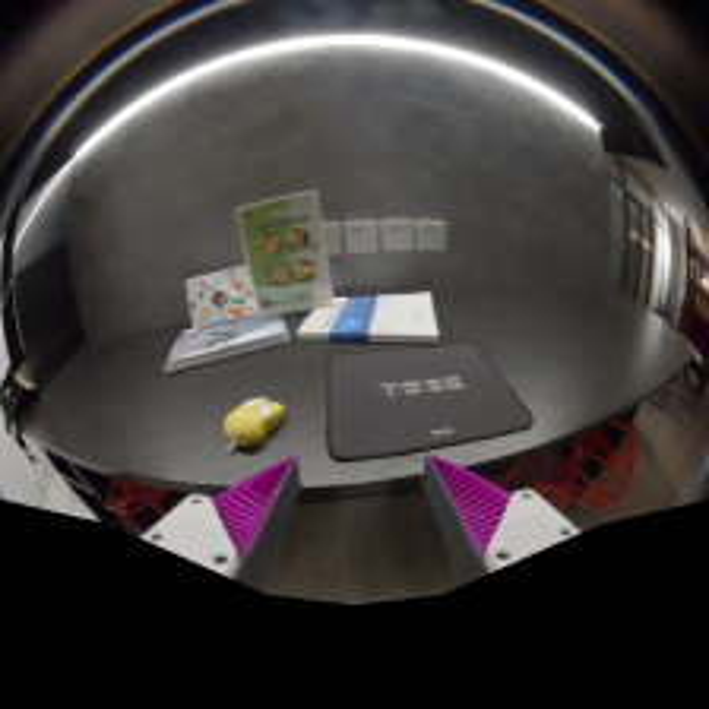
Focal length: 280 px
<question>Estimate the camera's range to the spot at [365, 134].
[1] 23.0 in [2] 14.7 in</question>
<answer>[1]</answer>
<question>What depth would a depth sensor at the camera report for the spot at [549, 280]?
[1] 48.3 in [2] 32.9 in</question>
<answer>[2]</answer>
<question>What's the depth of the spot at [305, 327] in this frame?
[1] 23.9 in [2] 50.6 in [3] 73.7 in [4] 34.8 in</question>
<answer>[1]</answer>
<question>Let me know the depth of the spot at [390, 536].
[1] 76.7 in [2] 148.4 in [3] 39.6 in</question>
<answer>[3]</answer>
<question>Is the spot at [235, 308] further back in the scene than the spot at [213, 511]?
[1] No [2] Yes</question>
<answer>[2]</answer>
